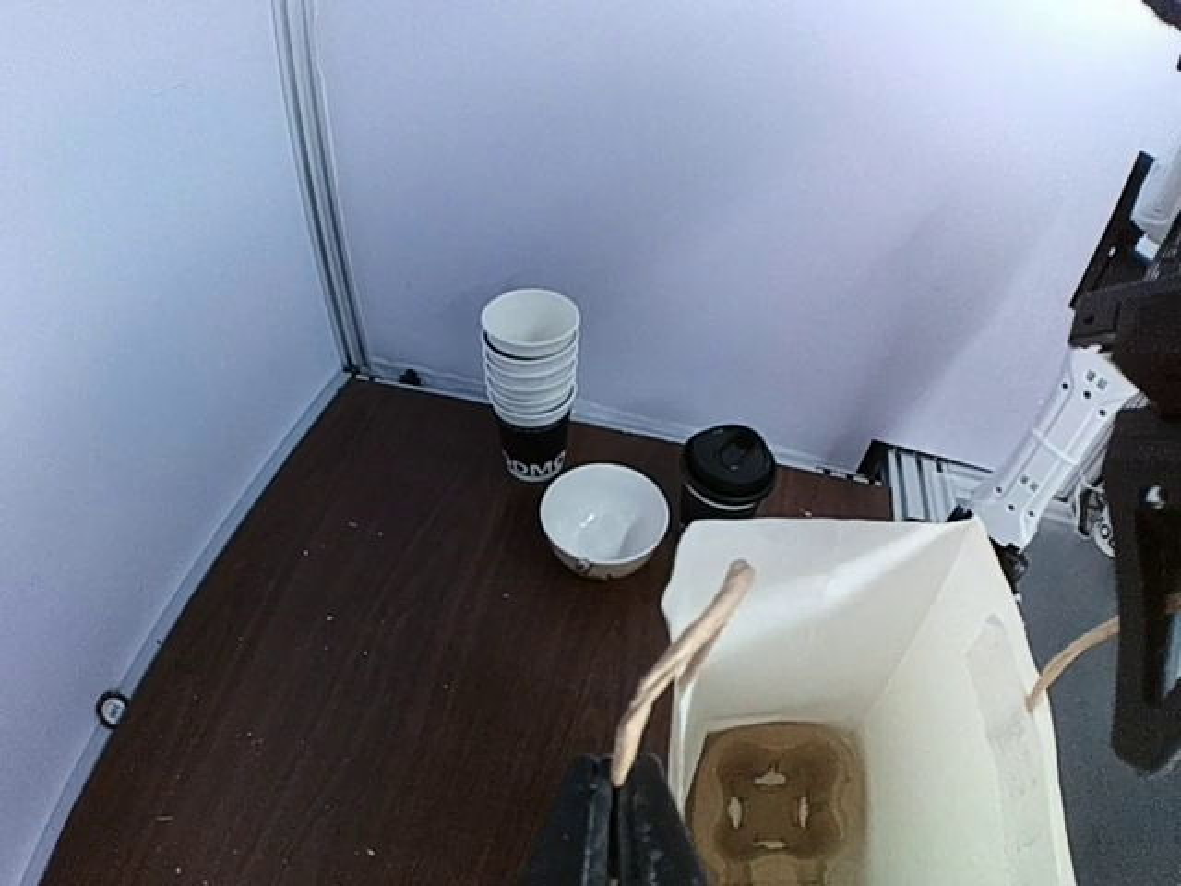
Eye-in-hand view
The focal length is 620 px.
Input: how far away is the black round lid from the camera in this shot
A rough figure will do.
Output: About 54 cm.
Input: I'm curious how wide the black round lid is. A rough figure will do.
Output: Somewhere near 8 cm.
